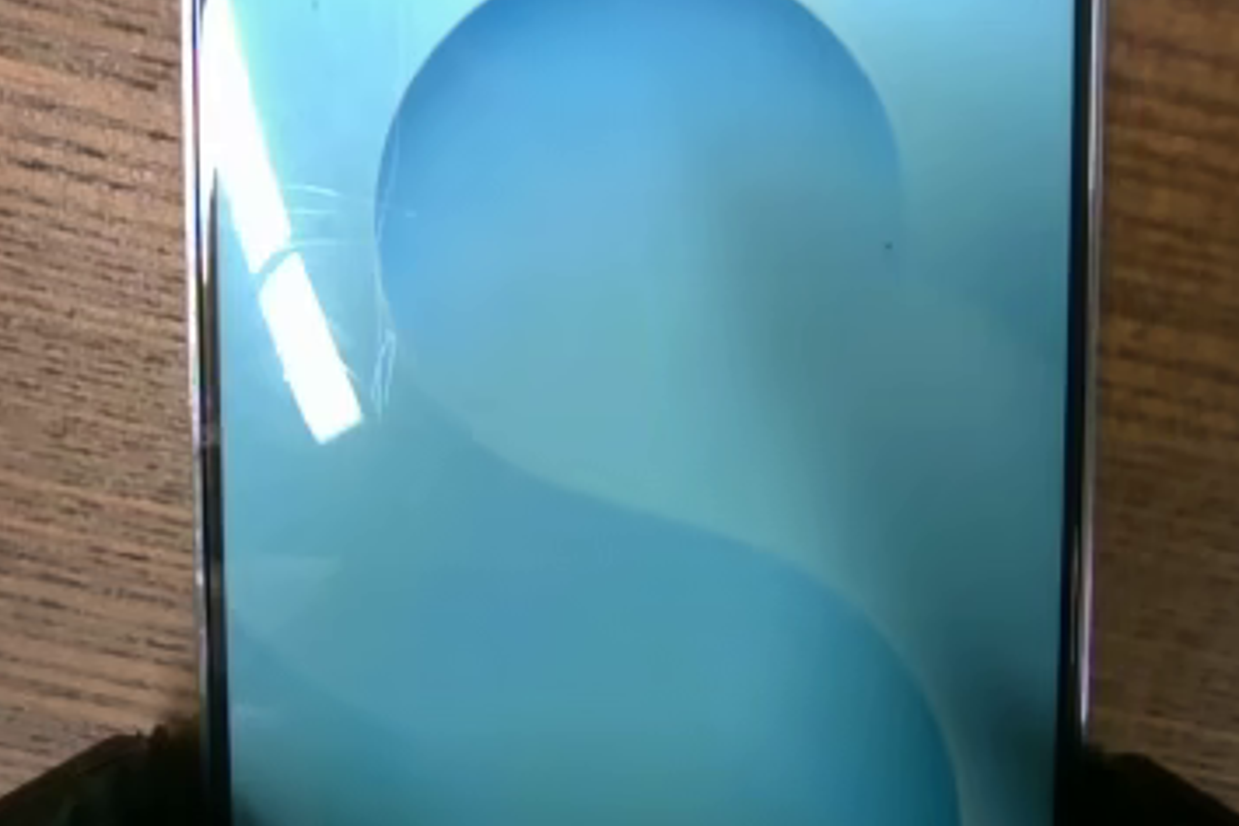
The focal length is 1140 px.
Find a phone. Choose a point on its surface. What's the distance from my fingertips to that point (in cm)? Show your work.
Where the fingertips would meet: pixel (631, 803), depth: about 9.5 cm
Phone: pixel (645, 26), depth: about 8.8 cm
Forward = object depth - fingertip depth = 8.8 - 9.5 = -0.7 cm
Right of the fingertips: about 0.1 cm
Down from the fingertips: about -6.3 cm
Distance = sqrt(forward^2 + right^2 + down^2) = sqrt((-0.7)^2 + 0.1^2 + (-6.3)^2) = 6.3 cm
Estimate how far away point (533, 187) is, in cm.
8.9
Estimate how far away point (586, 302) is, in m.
0.089
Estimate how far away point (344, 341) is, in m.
0.091
